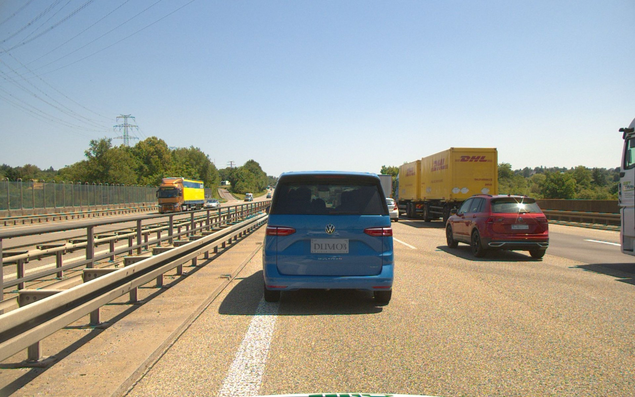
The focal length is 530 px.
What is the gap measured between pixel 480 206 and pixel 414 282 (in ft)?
18.4

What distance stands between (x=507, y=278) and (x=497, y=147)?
758 inches

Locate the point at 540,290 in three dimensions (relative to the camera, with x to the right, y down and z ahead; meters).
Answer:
(3.65, 1.52, 8.96)

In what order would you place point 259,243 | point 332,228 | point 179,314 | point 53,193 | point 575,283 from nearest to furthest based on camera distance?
point 179,314 → point 332,228 → point 575,283 → point 259,243 → point 53,193

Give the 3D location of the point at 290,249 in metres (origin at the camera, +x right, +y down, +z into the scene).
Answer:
(-0.44, 0.70, 7.19)

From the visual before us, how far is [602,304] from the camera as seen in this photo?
7.88m

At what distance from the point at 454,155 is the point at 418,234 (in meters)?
7.41

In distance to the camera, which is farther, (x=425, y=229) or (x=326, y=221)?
(x=425, y=229)

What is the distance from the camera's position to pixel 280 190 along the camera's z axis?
7.33 m

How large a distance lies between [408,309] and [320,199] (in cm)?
191

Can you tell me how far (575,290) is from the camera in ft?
29.7

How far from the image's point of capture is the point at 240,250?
14.7 metres

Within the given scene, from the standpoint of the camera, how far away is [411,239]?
20024mm

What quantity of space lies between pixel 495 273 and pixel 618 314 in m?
3.88

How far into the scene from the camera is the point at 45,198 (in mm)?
49177

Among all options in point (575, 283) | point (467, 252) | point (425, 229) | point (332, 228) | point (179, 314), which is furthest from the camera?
point (425, 229)

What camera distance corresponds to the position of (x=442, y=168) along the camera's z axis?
98.0ft

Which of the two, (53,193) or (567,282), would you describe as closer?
(567,282)

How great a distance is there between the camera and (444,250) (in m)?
15.9

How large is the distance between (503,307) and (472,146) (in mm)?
22024

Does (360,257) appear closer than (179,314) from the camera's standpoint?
No

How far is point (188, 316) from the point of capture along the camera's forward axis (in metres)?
6.70

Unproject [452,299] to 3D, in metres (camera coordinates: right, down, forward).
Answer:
(1.97, 1.51, 8.11)
